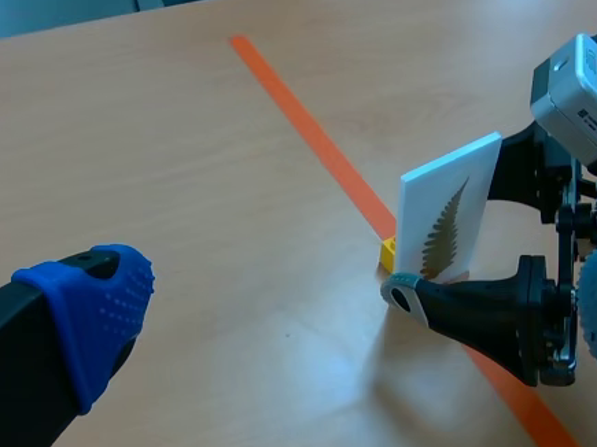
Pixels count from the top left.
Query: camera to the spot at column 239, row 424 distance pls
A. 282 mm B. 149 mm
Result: A
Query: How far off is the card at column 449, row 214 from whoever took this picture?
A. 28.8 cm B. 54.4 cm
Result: A
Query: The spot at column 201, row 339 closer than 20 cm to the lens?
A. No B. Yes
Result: A
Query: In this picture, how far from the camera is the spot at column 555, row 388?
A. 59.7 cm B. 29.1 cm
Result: B
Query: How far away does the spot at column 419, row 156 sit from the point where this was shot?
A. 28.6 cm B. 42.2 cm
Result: B
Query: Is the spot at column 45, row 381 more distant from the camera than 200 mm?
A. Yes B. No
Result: B
